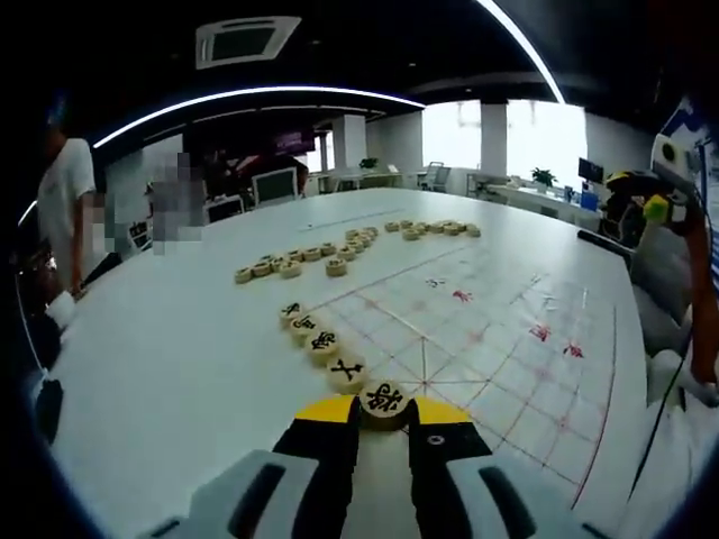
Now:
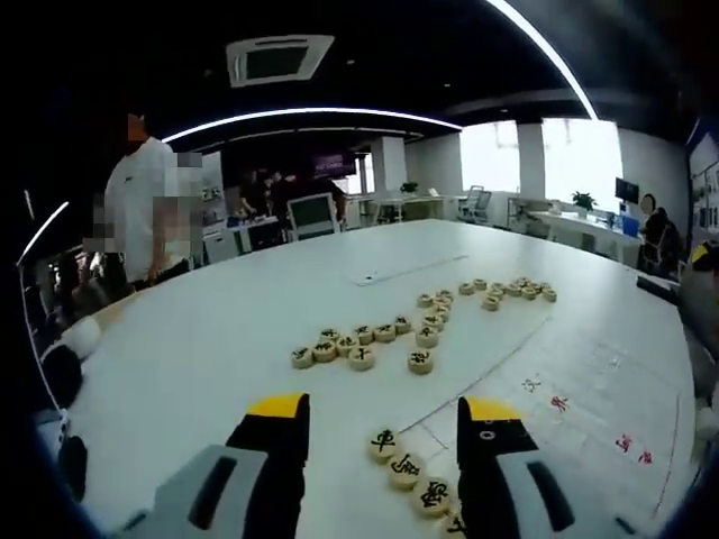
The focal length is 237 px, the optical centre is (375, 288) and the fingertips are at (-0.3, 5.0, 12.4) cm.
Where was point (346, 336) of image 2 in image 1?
[279, 257]
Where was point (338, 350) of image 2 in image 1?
[272, 267]
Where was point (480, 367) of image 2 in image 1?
[388, 272]
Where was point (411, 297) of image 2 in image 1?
[342, 233]
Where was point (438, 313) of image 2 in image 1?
[359, 240]
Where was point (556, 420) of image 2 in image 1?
[457, 306]
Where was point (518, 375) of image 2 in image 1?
[423, 277]
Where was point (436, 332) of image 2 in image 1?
[354, 251]
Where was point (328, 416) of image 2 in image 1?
[251, 305]
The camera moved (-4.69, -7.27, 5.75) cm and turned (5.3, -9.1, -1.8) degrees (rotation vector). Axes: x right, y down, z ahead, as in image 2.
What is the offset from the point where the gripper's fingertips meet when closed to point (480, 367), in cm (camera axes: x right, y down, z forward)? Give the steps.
Match in image 1: (388, 272)
Lens distortion: too large to triangulate
Estimated depth ≈ 21.3 cm
Right of the camera ≈ 10.5 cm
Down from the camera ≈ 7.9 cm
Offset = (right, down, depth) - fingertips = (10.5, 7.9, 21.3) - (-0.3, 5.0, 12.4) = (10.8, 2.9, 8.9) cm
Would the fingertips close on that exact spot? no
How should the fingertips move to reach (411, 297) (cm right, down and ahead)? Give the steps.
Match in image 1: (342, 233)
Lens distortion: small
Without the rotation = (342, 233) rotated by (-5.3, 9.1, 1.8) degrees = (381, 256)
Parallax in y = 256 - 297 = -41 px
Pixels from centre = 256 - 288 = -32 px
Depth = (focal length × move down - pixels from centre × move ahead) / parallax = (237 × (-7.27) - (-32) × 5.75) / (-41) = (-1722.99 - (-184)) / (-41) = -1538.99 / (-41) = 37.5 cm
Right of the camera ≈ 5.8 cm
Down from the camera ≈ 1.3 cm
Offset = (right, down, depth) - fingertips = (5.8, 1.3, 37.5) - (-0.3, 5.0, 12.4) = (6.1, -3.7, 25.1) cm
Would the fingertips close on that exact spot? no
